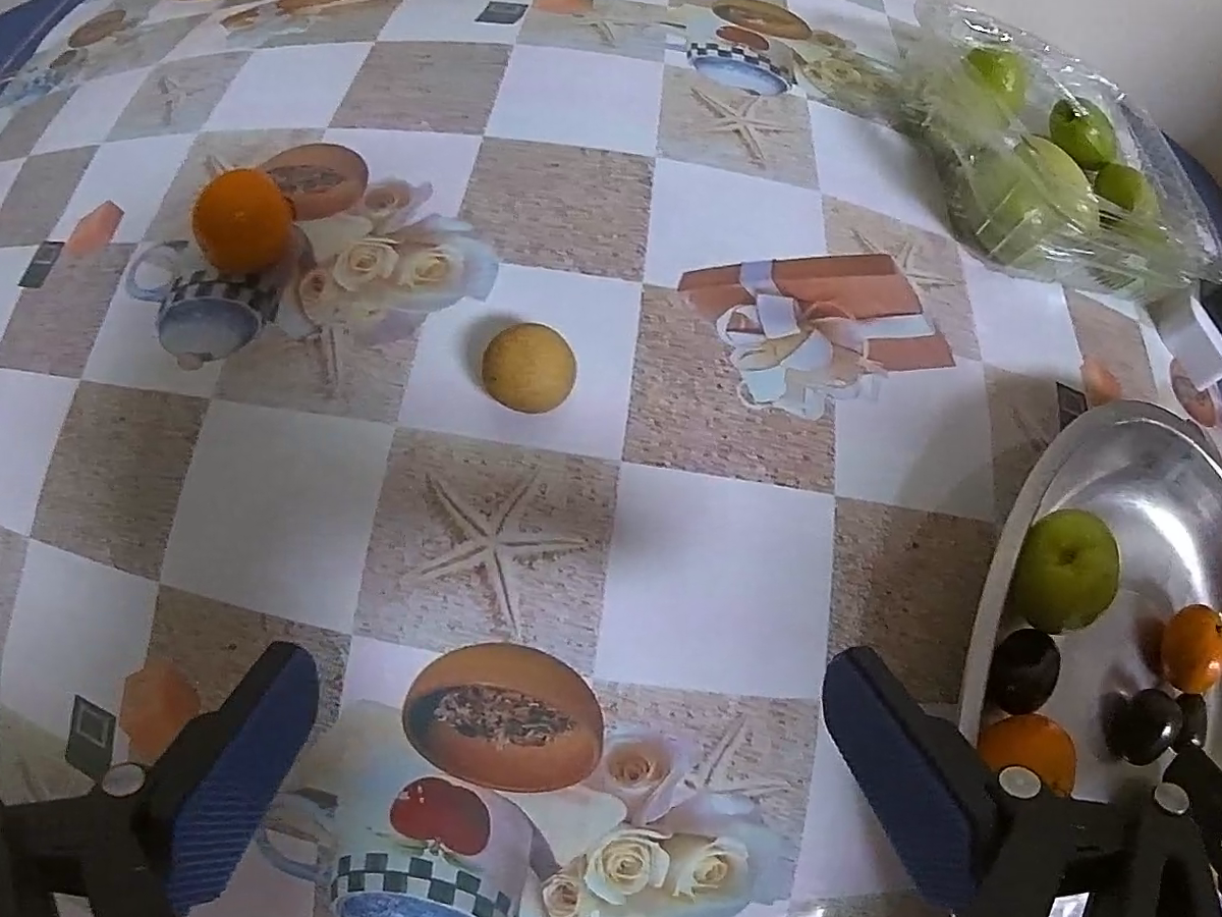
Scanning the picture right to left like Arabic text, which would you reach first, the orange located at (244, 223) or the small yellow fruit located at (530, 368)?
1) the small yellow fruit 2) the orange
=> 1
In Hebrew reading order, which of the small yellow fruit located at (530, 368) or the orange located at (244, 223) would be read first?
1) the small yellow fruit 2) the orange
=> 1
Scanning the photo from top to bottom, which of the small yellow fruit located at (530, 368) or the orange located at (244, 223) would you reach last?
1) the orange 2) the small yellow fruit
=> 2
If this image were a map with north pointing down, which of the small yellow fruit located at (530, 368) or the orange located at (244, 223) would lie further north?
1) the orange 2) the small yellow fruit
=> 2
